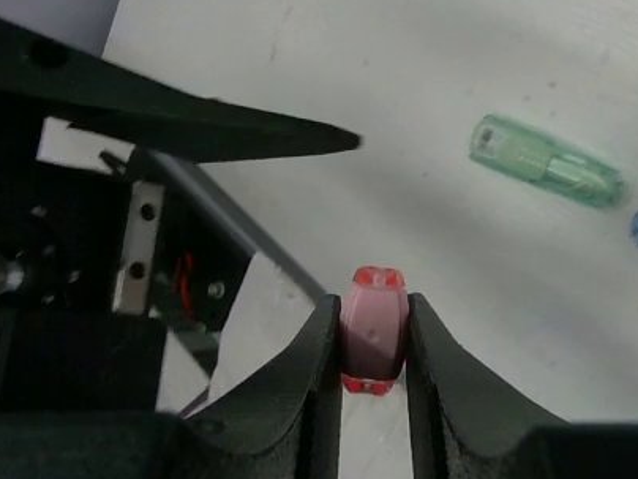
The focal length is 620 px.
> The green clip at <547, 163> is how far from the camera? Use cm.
30.1 centimetres
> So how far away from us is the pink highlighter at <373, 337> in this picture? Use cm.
13.1 centimetres
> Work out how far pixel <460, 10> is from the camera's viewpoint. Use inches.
13.9 inches
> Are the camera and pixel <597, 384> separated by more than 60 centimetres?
nope
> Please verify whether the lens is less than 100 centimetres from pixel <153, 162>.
yep
